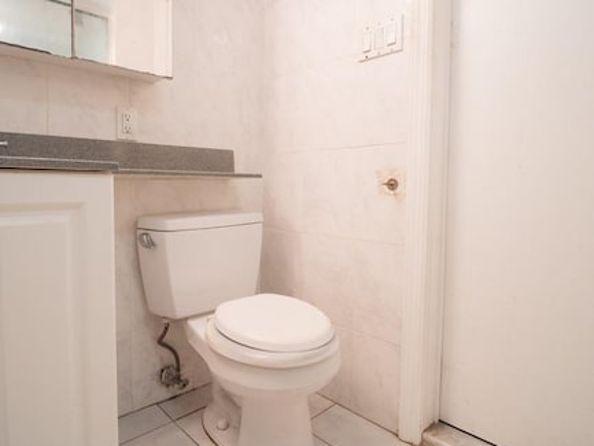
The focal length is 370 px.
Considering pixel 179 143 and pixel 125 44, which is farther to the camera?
pixel 179 143

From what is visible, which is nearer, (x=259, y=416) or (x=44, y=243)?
(x=44, y=243)

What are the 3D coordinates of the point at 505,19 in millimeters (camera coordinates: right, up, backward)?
(590, 585, -1082)

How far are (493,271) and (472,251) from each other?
76 millimetres

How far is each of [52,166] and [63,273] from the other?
0.21 metres

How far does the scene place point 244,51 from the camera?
153 cm

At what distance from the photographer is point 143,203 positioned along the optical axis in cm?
125

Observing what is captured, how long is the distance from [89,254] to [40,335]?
0.17 m

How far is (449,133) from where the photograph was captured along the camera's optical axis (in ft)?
3.95

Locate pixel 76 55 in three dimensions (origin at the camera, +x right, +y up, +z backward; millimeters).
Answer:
(-648, 490, -989)

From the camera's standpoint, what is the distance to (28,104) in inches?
38.9

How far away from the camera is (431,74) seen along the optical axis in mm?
1127

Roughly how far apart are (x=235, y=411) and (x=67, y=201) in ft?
3.08

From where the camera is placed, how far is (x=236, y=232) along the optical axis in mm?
1294

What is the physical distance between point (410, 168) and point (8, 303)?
1068 millimetres

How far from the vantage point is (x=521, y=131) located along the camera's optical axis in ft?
3.53

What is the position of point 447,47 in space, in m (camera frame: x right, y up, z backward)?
(0.47, 0.55, -1.17)

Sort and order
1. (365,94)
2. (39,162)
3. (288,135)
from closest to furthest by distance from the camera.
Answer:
(39,162) < (365,94) < (288,135)

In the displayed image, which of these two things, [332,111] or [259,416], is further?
[332,111]

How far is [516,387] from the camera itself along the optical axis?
114cm

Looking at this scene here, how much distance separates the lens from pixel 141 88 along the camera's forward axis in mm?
1221

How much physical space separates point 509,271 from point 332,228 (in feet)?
1.84

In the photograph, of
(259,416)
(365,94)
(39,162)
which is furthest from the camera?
(365,94)
